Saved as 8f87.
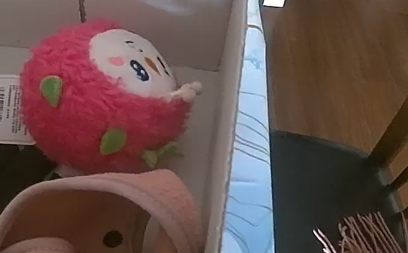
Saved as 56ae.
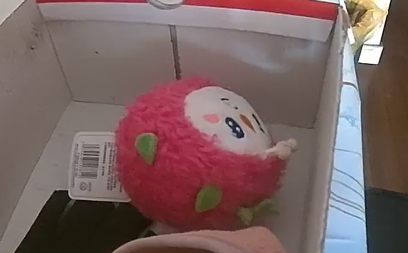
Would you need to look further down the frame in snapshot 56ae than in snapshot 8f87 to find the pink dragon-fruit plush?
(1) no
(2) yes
(2)
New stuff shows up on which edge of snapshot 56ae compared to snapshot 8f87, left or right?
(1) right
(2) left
(2)
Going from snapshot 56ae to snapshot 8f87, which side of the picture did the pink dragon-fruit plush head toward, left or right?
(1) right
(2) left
(2)
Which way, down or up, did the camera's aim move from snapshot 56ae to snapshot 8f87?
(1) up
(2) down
(2)
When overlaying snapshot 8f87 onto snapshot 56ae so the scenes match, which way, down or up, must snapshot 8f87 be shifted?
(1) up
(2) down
(2)
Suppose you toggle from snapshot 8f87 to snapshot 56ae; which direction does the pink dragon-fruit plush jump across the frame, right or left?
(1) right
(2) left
(1)
